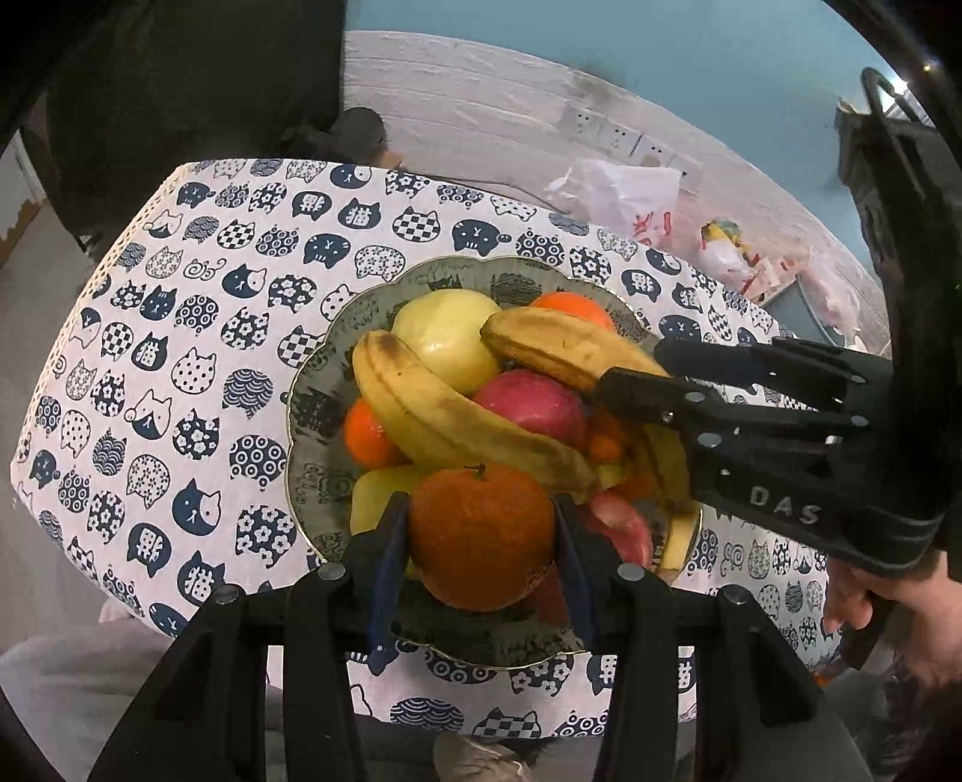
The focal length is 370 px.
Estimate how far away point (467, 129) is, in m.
0.65
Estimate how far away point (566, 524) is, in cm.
9.9
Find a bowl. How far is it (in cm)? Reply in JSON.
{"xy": [300, 421], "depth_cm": 17.8}
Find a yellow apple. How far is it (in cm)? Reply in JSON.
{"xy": [445, 336], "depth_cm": 19.4}
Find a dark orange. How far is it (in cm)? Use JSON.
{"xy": [481, 535], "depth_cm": 9.3}
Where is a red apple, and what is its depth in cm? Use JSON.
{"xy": [530, 403], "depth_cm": 18.0}
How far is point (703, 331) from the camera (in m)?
0.28
